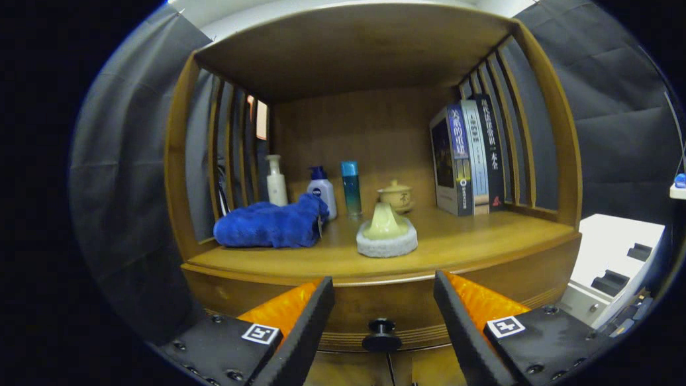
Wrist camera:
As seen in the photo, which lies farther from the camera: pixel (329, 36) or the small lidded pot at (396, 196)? the small lidded pot at (396, 196)
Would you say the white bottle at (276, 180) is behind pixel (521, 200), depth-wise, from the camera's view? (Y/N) Y
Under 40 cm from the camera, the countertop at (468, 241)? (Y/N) Y
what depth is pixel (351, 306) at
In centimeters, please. 19.8 cm
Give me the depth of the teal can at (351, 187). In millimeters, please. 499 mm
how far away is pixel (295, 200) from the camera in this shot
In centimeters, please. 60.7 cm
